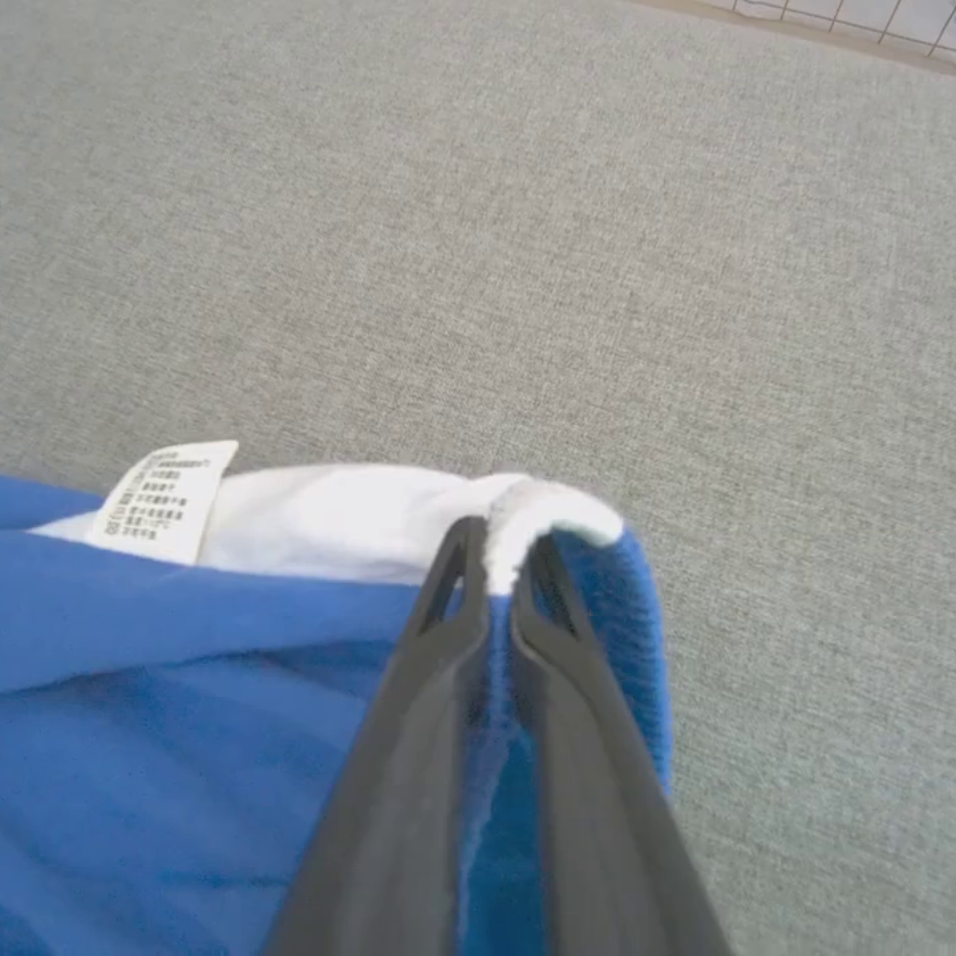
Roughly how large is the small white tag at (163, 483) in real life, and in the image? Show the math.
Physical size ≈ 2.5 cm
Endpoints: (138, 556), (178, 444)
Size in the image = sqrt((178 - 138)^2 + (556 - 444)^2) = 119 px
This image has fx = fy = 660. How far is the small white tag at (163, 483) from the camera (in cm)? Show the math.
Depth = focal length * physical size / size in the image = 660 * 2.5 / 119 = 13.9 cm
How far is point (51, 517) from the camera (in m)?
0.151
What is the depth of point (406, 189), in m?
0.204
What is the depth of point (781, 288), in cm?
18.4
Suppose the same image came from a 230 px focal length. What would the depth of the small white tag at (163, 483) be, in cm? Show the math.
Depth = focal length * physical size / size in the image = 230 * 2.5 / 119 = 4.8 cm
